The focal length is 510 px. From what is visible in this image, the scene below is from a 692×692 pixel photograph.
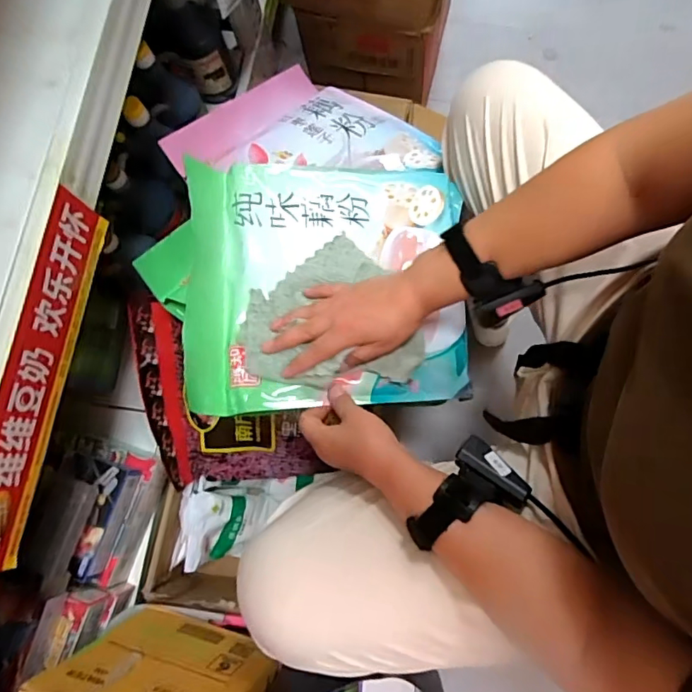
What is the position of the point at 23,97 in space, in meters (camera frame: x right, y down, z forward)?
(-0.310, -0.240, 0.512)

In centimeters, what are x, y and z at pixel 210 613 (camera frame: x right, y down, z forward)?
(-17.3, 34.7, 68.3)

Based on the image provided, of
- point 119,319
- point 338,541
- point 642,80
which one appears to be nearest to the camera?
point 338,541

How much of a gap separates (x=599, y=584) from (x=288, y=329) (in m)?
0.349

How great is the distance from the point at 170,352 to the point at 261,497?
1.008 feet

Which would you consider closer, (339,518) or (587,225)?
(587,225)

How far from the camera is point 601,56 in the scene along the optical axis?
1.072 m

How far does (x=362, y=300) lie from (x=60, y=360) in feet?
0.980

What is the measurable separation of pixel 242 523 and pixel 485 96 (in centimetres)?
71.7

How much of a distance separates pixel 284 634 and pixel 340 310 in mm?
290

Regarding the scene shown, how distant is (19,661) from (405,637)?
46.0cm

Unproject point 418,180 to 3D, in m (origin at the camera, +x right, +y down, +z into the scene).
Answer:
(0.090, -0.202, 0.617)

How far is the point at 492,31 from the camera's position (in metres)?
1.113

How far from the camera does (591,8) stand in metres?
1.063

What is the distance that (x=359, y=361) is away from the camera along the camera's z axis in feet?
1.703

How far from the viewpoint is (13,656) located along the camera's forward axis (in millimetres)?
602

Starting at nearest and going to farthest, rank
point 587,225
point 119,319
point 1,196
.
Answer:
1. point 587,225
2. point 1,196
3. point 119,319

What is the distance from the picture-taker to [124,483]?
698 mm

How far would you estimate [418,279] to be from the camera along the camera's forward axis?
0.476 m

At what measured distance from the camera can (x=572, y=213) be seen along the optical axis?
0.387 m

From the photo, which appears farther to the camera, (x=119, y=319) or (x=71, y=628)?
(x=119, y=319)

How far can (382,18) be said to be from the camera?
2.584 ft

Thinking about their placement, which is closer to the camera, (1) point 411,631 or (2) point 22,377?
(1) point 411,631
